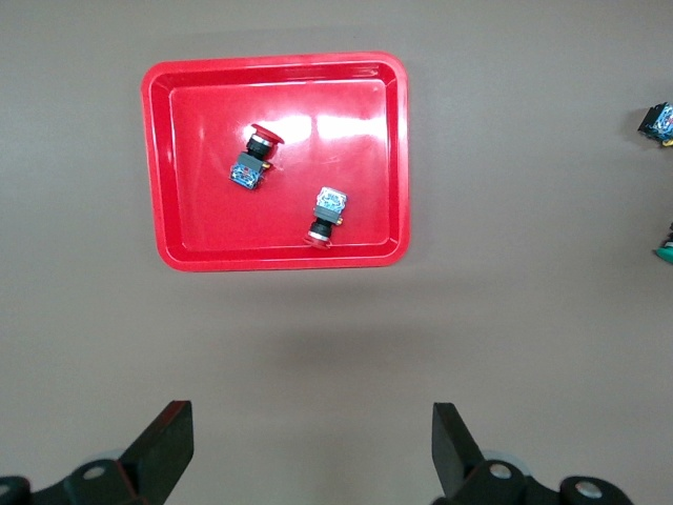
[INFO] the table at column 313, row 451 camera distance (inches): 24.0
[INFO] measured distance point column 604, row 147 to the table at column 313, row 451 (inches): 23.1
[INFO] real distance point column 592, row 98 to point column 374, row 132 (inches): 11.1
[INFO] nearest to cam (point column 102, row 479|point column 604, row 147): point column 102, row 479
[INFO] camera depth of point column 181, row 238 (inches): 22.2
